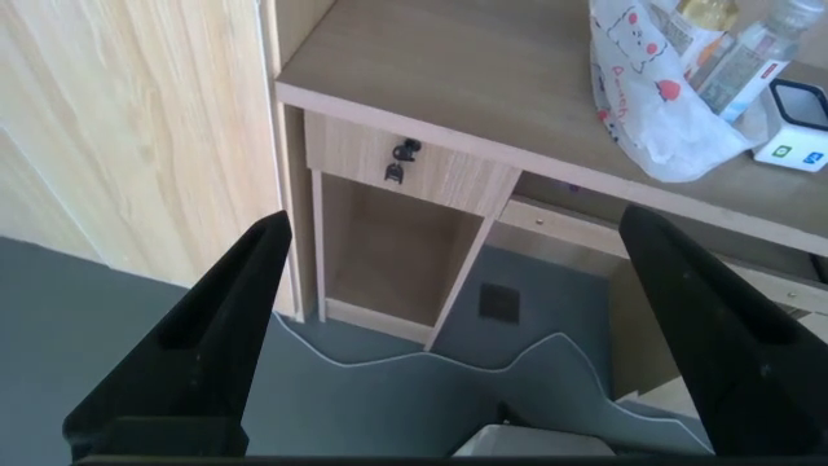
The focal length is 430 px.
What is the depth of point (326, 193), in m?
0.714
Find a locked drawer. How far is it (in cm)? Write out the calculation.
Position in the image: (432, 174)
Endpoints: (305, 138), (509, 194)
Size in the image = √((509 − 305)² + (194 − 138)²) = 212 px
Real size ≈ 28.7 cm
Distance from the camera = focal length × real size ÷ size in the image = 430 × 28.7 ÷ 212 = 58.2 cm
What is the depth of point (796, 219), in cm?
52.3
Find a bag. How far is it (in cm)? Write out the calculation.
Position in the image: (668, 131)
Endpoints: (591, 35), (726, 160)
Size in the image = √((726 − 591)² + (160 − 35)²) = 184 px
Real size ≈ 22.0 cm
Distance from the camera = focal length × real size ÷ size in the image = 430 × 22.0 ÷ 184 = 51.4 cm
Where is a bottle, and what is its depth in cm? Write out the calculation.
Position in the image: (763, 51)
Endpoints: (742, 32), (782, 69)
Size in the image = √((782 − 742)² + (69 − 32)²) = 54 px
Real size ≈ 6.6 cm
Distance from the camera = focal length × real size ÷ size in the image = 430 × 6.6 ÷ 54 = 52.6 cm
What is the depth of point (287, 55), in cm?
52.0
